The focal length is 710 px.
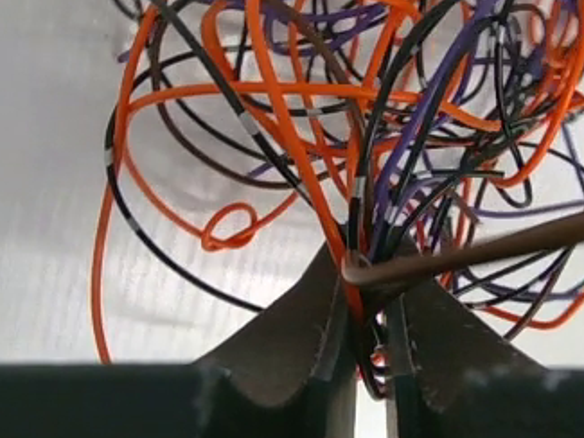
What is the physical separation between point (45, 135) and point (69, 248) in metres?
0.029

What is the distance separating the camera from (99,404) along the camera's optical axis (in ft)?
0.113

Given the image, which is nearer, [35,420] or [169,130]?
[35,420]

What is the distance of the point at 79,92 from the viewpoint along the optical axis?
0.552 feet

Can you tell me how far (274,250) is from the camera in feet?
0.656

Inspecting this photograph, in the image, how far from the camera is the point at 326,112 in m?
0.175

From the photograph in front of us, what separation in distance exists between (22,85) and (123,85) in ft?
0.073

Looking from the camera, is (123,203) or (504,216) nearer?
(123,203)

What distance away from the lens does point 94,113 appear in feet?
0.562

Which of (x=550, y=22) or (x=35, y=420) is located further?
(x=550, y=22)

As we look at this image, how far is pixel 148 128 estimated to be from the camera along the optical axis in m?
0.177

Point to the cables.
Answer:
[428,61]

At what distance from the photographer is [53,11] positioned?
0.160 meters

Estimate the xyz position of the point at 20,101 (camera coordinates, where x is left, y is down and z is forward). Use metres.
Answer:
(0.062, -0.027, 0.165)

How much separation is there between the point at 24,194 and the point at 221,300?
0.059 metres

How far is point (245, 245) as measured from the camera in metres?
0.197

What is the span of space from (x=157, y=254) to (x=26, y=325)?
35mm

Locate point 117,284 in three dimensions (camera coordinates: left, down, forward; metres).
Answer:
(0.045, 0.017, 0.188)
